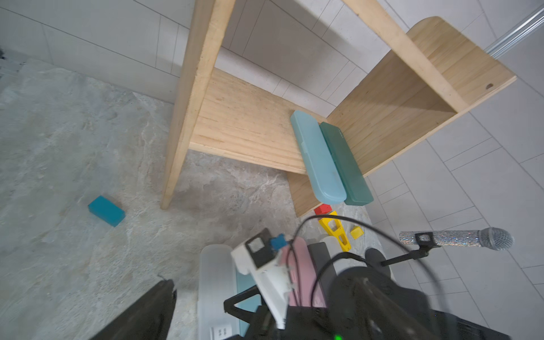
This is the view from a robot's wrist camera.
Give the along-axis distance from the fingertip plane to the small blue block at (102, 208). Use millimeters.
about 211 mm
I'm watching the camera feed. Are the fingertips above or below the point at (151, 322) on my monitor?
above
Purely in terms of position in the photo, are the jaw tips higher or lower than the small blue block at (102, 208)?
lower
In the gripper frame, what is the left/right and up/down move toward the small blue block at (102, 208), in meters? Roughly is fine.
left by 0.28 m, down by 0.10 m
